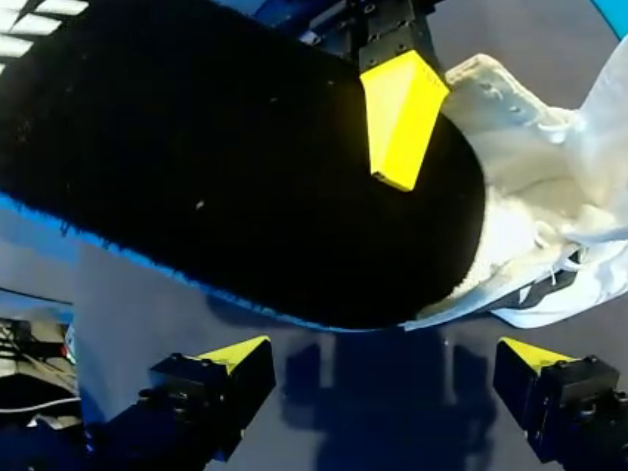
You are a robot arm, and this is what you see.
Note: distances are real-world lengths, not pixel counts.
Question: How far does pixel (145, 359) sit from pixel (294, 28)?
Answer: Roughly 258 millimeters

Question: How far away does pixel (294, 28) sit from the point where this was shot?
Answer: Roughly 126 millimeters

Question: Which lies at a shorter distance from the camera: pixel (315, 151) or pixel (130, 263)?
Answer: Pixel (315, 151)

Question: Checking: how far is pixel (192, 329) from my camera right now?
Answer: Roughly 216 millimeters

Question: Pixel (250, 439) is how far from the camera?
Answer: Roughly 186 millimeters

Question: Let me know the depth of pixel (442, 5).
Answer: Roughly 245 millimeters

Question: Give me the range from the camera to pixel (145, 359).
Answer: Roughly 221 millimeters

